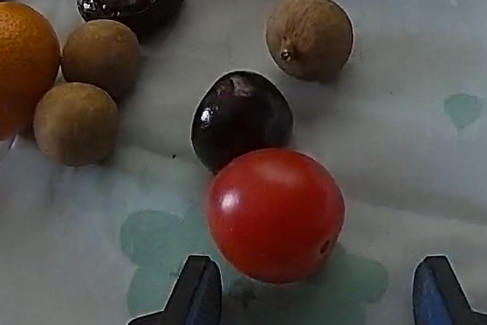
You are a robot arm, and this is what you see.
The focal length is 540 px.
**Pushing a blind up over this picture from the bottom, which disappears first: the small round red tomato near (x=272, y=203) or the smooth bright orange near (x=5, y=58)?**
the small round red tomato

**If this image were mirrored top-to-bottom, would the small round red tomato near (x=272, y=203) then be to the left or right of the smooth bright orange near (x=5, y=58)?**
right

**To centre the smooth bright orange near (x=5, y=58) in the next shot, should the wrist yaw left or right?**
left

